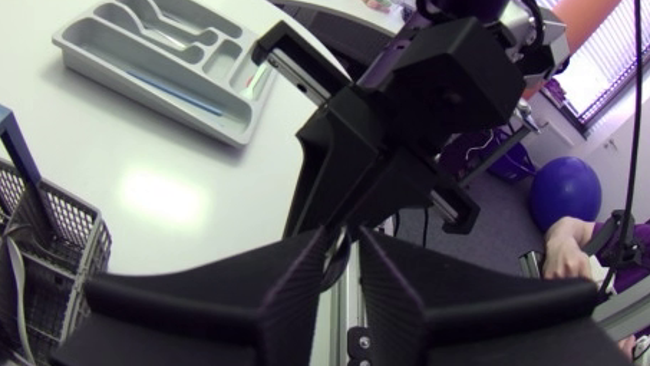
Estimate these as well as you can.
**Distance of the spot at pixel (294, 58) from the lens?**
157 mm.

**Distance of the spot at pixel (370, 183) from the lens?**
155 mm.

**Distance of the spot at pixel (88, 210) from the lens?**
208 mm.

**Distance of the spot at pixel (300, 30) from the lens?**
787 mm.

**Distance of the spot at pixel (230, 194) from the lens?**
424 mm.

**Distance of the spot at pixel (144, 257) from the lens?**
317 mm.

